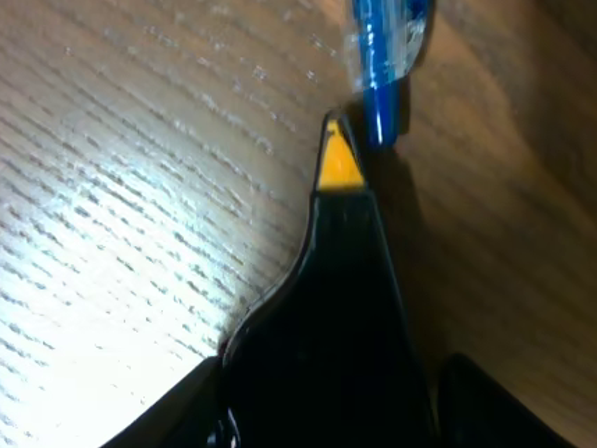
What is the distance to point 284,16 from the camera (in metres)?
0.09

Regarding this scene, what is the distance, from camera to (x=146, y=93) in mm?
90

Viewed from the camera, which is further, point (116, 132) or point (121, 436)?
point (116, 132)

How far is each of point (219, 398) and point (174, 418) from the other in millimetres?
16

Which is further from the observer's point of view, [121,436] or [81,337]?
[81,337]

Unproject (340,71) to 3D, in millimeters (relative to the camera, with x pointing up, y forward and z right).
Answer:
(29, 86, 8)

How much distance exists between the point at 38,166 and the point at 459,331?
0.09m

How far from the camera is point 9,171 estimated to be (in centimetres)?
9.5

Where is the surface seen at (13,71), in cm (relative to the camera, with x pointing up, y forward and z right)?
(2.9, 9.1, -5.4)

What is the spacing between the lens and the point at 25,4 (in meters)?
0.09

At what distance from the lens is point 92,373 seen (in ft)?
0.34

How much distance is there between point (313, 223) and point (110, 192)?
4.3cm

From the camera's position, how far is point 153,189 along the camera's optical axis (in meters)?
0.09

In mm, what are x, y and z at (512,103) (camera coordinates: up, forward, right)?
(24, 85, 42)

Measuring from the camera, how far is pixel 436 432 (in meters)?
0.09

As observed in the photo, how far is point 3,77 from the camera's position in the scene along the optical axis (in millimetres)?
91

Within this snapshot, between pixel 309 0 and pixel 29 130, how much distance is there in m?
0.06

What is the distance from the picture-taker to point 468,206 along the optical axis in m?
0.09

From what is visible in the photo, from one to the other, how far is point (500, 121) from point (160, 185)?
0.226 feet

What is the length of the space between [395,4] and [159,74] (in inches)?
1.82
